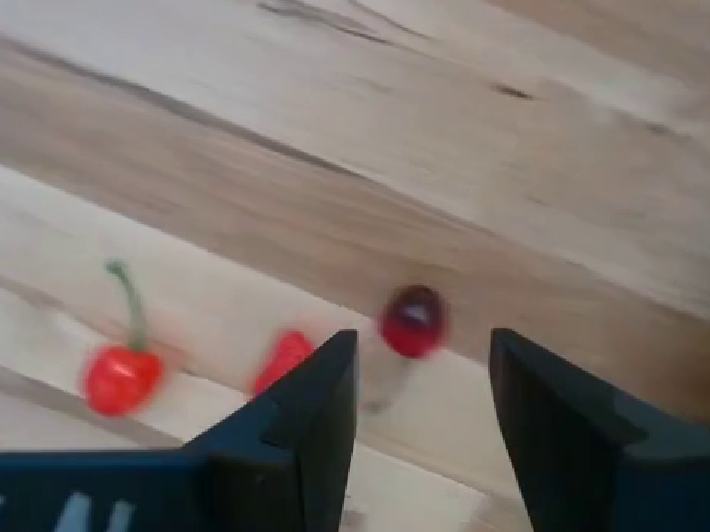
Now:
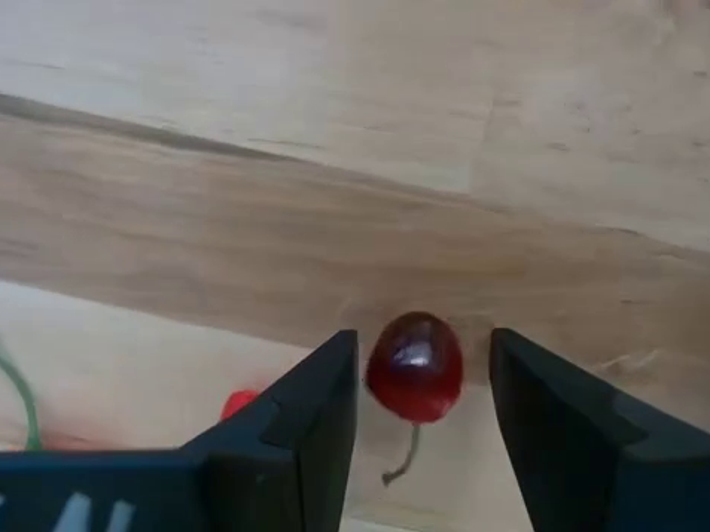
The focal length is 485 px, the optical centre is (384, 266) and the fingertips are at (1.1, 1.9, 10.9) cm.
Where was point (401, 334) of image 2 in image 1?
[407, 298]
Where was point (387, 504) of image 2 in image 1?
[380, 435]
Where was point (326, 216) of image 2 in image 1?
[374, 218]
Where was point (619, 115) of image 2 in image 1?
[583, 187]
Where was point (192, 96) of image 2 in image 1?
[302, 123]
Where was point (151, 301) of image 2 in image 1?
[243, 255]
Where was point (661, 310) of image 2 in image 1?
[597, 323]
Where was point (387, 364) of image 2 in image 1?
[394, 316]
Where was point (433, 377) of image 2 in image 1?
[425, 328]
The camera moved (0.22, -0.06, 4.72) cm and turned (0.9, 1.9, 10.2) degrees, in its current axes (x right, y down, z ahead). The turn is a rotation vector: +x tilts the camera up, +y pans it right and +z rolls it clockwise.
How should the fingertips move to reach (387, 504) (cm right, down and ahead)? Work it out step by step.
Same point in image 1: (380, 435)
Lens distortion: small
Corrected for the turn = (380, 435) rotated by (-0.9, -1.9, -10.2) degrees = (395, 443)
Shift in y = 443 - 504 = -61 px
Pixels from centre = 443 - 266 = 177 px
Depth = (focal length * move down - pixels from centre * move ahead) / shift = (485 * (-0.06) - 177 * 4.72) / (-61) = (-29.1 - 835.44) / (-61) = -864.54 / (-61) = 14.2 cm
Right of the camera = (x - centre x) * depth / focal length = (387 - 384) * 14.2 / 485 = 0.1 cm
Down from the camera = (y - centre y) * depth / focal length = (504 - 266) * 14.2 / 485 = 7.0 cm
Offset = (right, down, depth) - fingertips = (0.1, 7.0, 14.2) - (1.1, 1.9, 10.9) = (-1.0, 5.1, 3.3) cm
Would the fingertips close on that exact spot? no
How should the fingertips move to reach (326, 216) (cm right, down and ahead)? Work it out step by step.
Same point in image 1: (374, 218)
Lens distortion: small
Corrected for the turn = (374, 218) rotated by (-0.9, -1.9, -10.2) degrees = (350, 230)
Shift in x = 350 - 326 = 24 px
Pixels from centre = 350 - 384 = -34 px
Depth = (focal length * move right - pixels from centre * move ahead) / shift = (485 * 0.22 - (-34) * 4.72) / 24 = (106.7 - (-160.48)) / 24 = 267.18 / 24 = 11.1 cm
Right of the camera = (x - centre x) * depth / focal length = (326 - 384) * 11.1 / 485 = -1.3 cm
Down from the camera = (y - centre y) * depth / focal length = (216 - 266) * 11.1 / 485 = -1.1 cm
Offset = (right, down, depth) - fingertips = (-1.3, -1.1, 11.1) - (1.1, 1.9, 10.9) = (-2.4, -3.0, 0.2) cm
Would the fingertips close on that exact spot? no
